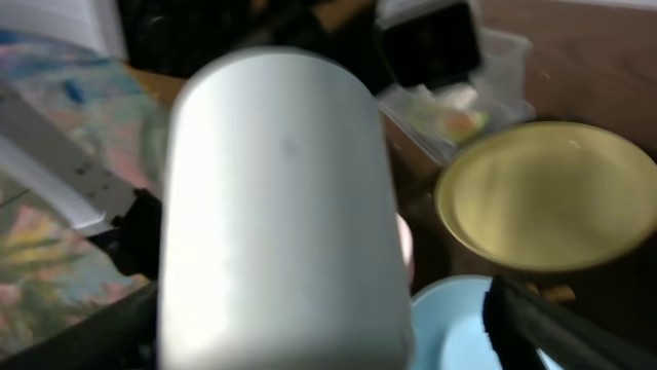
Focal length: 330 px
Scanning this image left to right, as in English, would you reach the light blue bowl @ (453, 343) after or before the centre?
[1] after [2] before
[1]
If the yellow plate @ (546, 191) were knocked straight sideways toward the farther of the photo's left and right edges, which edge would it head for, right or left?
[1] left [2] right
[1]
